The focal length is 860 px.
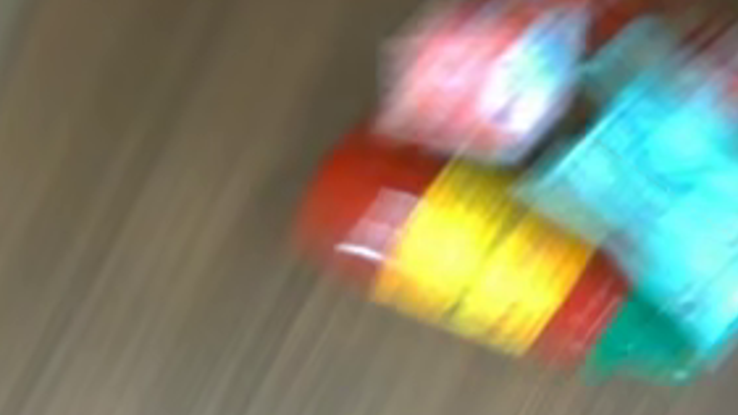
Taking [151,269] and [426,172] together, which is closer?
[426,172]

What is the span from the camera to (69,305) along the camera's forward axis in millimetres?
483

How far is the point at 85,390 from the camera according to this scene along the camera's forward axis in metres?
0.473

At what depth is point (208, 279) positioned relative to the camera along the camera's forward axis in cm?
46.2

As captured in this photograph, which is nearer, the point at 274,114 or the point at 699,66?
the point at 699,66

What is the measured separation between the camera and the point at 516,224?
0.379m

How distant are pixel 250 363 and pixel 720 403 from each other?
223mm

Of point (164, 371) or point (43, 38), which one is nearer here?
point (164, 371)

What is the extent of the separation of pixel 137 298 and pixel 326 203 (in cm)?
14.8

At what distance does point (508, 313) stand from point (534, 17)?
0.477 ft

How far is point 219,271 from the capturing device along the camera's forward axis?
1.515 ft

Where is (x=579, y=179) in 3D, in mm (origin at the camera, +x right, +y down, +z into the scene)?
(90, -11, 393)

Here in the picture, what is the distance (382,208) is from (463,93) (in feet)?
0.244

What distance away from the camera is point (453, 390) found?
421 mm

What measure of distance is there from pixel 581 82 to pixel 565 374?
5.31 inches

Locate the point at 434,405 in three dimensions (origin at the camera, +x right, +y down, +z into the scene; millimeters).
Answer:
(31, 98, 422)

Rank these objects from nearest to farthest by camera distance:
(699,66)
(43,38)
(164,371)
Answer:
(699,66), (164,371), (43,38)

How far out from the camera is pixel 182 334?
0.462m

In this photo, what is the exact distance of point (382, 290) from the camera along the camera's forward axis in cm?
43.6

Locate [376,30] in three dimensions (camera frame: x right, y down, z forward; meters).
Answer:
(0.002, -0.092, 0.458)

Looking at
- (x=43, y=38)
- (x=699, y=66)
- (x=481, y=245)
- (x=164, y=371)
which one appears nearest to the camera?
(x=481, y=245)

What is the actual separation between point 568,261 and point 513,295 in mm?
27

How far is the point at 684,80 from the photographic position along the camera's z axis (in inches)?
16.05
